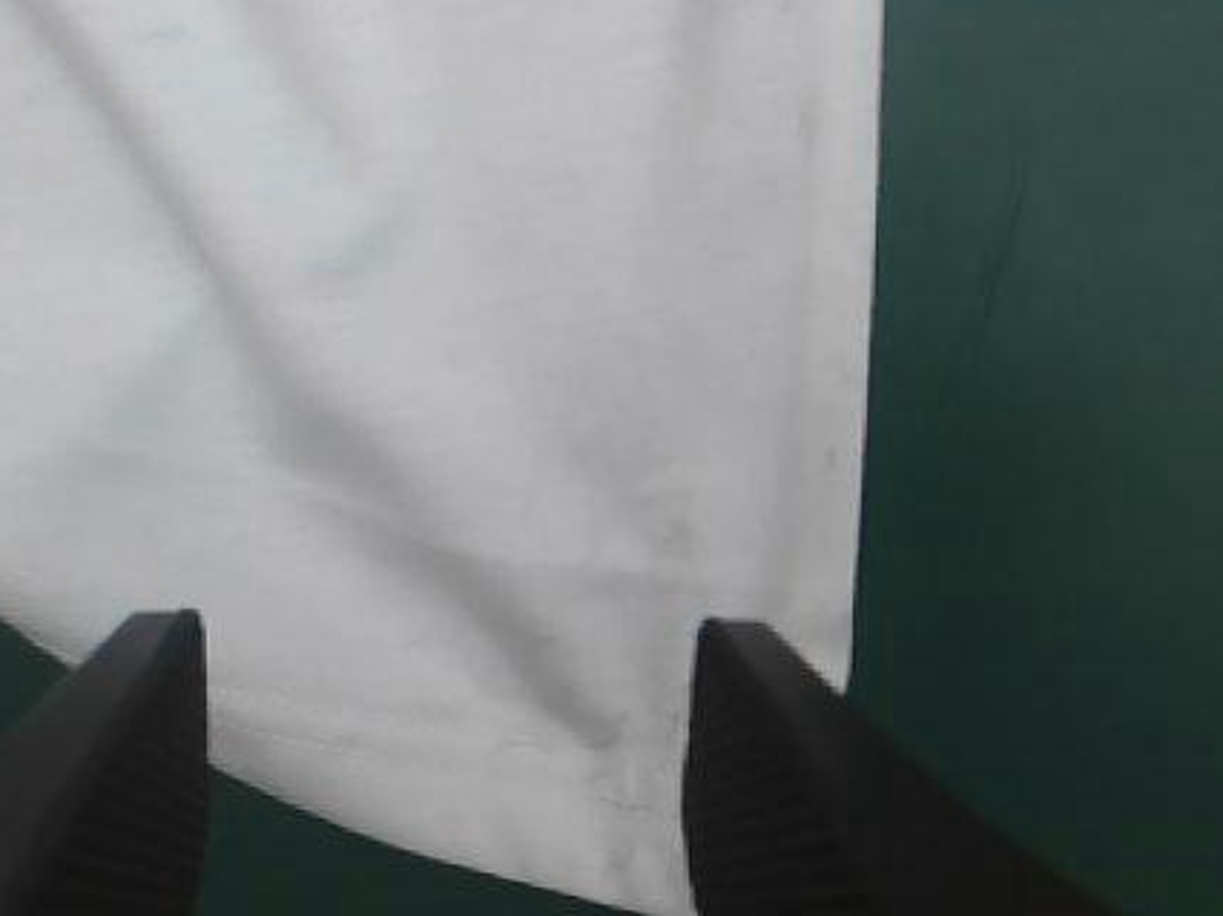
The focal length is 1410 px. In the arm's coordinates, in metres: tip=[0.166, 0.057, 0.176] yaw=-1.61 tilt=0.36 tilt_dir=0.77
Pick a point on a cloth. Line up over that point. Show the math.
Cloth: pixel (265, 173)
Spot straight below the gripper: (607, 489)
Gap right in the picture ~ -0.055 m
Gap up in the picture ~ 0.047 m
Picture right, in the arm's axes = (cos(yaw), sin(yaw)) = (cos(-1.61), sin(-1.61)) = (-0.039, -0.999)
Picture up, in the arm's axes = (-sin(yaw), cos(yaw)) = (0.999, -0.039)
Move = gap right * picture right + gap up * picture up = -0.055 * (-0.039, -0.999) + 0.047 * (0.999, -0.039) = (0.049, 0.053) m
New position = tip + move = (0.166, 0.057) + (0.049, 0.053) = (0.215, 0.110) m
Distance to move = sqrt(0.049**2 + 0.053**2) = 0.072 m
Lined up before the move (within 0.02 m)? 0.072 >= 0.02, so no
